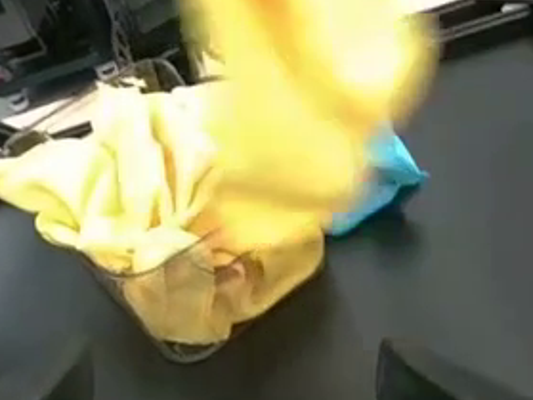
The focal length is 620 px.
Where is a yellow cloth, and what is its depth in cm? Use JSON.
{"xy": [117, 186], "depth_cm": 43.2}
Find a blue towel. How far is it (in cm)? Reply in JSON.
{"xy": [398, 173], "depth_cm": 47.5}
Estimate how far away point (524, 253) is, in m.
0.422
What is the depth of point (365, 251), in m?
0.467
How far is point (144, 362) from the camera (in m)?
0.457
